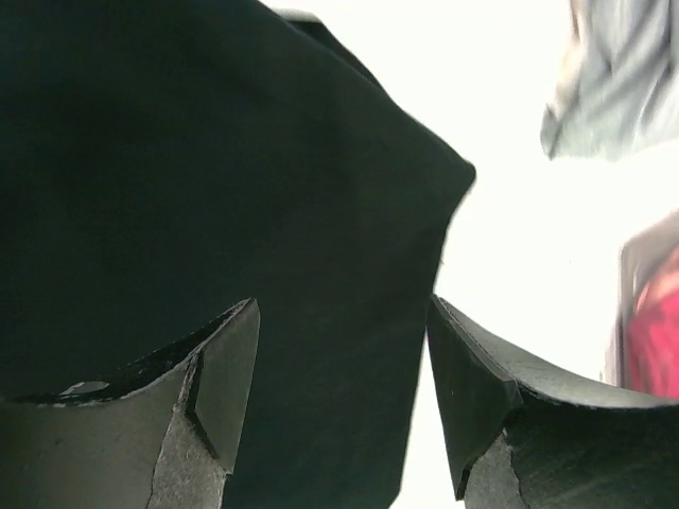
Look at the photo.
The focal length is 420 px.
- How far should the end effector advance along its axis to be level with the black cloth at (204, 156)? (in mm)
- Around 76mm forward.
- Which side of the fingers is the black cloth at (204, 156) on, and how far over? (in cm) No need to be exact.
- My estimate is 6cm to the left.
